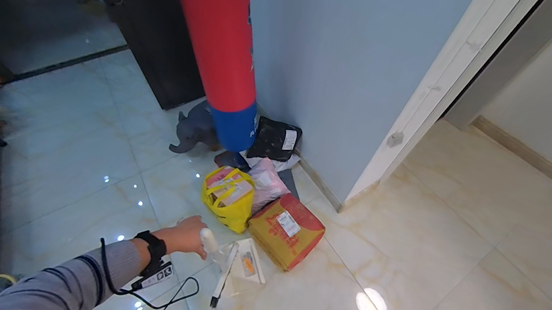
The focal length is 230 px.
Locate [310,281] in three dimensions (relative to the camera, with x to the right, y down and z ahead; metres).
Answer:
(0.185, 0.669, 1.236)

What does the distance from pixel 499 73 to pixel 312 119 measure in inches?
46.66

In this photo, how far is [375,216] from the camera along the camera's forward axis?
143.0 cm

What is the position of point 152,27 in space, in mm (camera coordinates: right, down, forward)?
(-823, -853, 1555)

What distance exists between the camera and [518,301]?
4.003ft

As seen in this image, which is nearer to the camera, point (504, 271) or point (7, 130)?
point (504, 271)

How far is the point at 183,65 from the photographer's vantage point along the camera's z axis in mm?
1785

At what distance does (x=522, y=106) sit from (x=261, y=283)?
2156 mm

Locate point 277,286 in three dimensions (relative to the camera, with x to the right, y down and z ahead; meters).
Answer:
(0.010, 0.683, 1.211)

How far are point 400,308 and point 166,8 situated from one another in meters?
2.211

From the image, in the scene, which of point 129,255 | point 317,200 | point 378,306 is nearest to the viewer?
point 129,255

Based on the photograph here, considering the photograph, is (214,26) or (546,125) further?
(546,125)

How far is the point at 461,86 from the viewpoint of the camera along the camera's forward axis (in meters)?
0.890

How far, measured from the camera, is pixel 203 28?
78.5 cm

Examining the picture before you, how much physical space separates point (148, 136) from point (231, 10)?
5.088 feet

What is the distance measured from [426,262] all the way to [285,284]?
782mm

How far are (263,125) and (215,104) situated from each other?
38.3 cm

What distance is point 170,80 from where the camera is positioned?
1.835 m

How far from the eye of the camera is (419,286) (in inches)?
48.66

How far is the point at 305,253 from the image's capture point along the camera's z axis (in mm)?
1233

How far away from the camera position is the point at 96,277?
36.0 centimetres

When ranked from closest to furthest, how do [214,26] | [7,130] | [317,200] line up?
[214,26] < [317,200] < [7,130]
